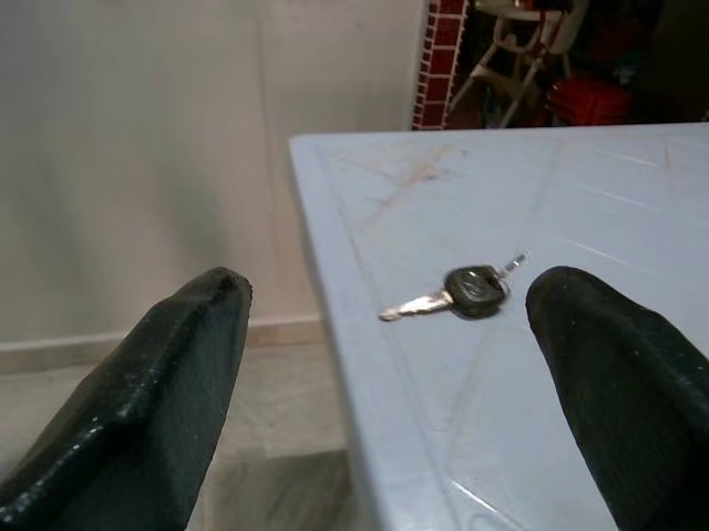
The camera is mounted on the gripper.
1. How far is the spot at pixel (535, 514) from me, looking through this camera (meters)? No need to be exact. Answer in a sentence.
The spot at pixel (535, 514) is at a depth of 0.17 m.
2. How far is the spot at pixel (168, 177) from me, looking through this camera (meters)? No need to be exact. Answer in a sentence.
The spot at pixel (168, 177) is at a depth of 0.89 m.
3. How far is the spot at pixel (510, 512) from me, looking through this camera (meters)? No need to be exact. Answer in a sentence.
The spot at pixel (510, 512) is at a depth of 0.17 m.
